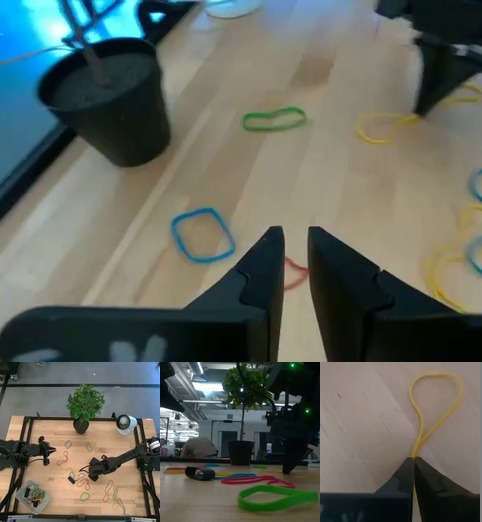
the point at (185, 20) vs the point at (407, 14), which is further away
The point at (185, 20)
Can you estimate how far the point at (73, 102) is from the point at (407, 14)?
Approximately 338 mm
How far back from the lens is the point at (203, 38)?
Approximately 532 mm
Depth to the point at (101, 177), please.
Approximately 368 mm
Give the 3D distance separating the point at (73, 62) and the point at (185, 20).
Approximately 288 mm
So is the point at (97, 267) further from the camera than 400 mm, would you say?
Nope
